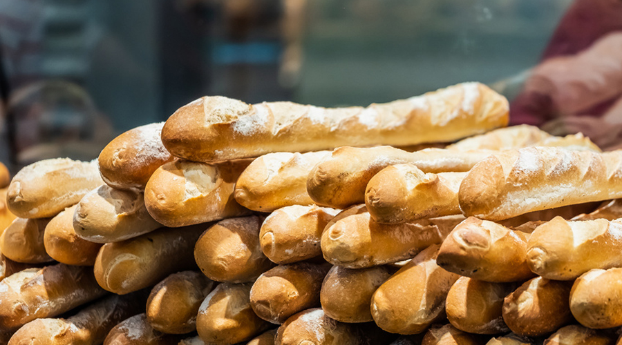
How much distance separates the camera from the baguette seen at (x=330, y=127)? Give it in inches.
36.4 inches

